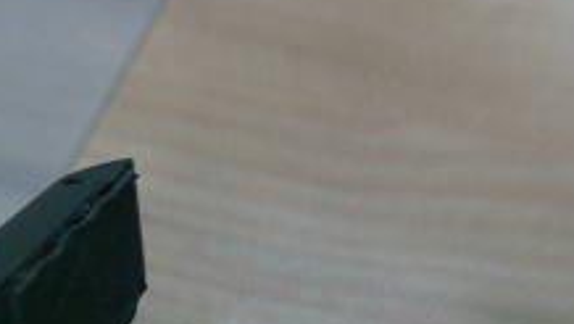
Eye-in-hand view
The straight-line distance between the surface at column 85, row 156 and the surface at column 533, row 27 is 12.6 centimeters.
The straight-line distance between the surface at column 256, row 9 and the surface at column 383, row 156 is 6.1 centimeters.
The straight-line distance between the surface at column 132, row 138 and the surface at column 259, row 312 is 5.5 centimeters.
The camera is separated from the surface at column 132, row 138 by 14.4 centimeters.
From the camera's viewpoint, the closer of the surface at column 256, row 9 and the surface at column 383, row 156 is the surface at column 383, row 156.
